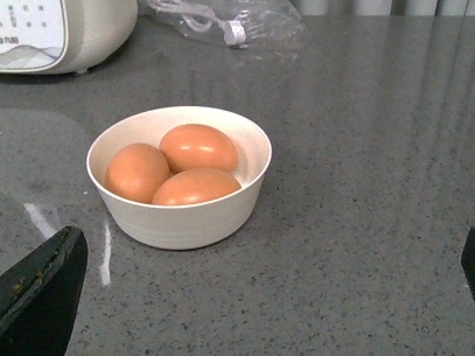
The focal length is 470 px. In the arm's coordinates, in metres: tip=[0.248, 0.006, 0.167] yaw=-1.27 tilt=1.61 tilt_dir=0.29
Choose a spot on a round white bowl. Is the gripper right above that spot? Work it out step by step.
Round white bowl: at (183, 227)
Spot straight below the gripper: below the image
Offset right in the image ≈ -0.036 m
Offset up in the image ≈ 0.131 m
Image right, in the arm's axes = (cos(yaw), sin(yaw)) = (cos(-1.27), sin(-1.27)) = (0.296, -0.955)
Image up, in the arm's axes = (-sin(yaw), cos(yaw)) = (0.955, 0.296)
Move = offset right × image right + offset up × image up = -0.036 × (0.296, -0.955) + 0.131 × (0.955, 0.296) = (0.114, 0.073) m
Goal = tip + move = (0.248, 0.006) + (0.114, 0.073) = (0.362, 0.079) m
Distance to move = √(0.114² + 0.073²) = 0.135 m
Lined up (within 0.02 m)? 0.135 ≥ 0.02, so no
